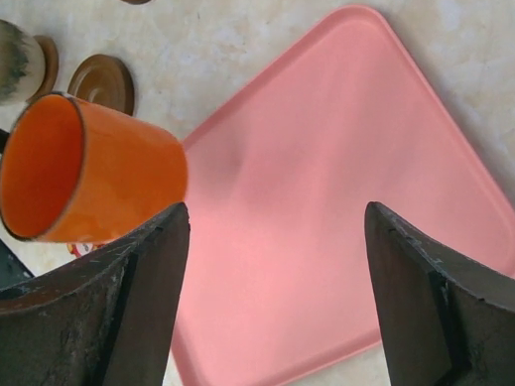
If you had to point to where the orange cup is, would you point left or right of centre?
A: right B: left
B
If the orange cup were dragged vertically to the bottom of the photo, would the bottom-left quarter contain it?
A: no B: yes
B
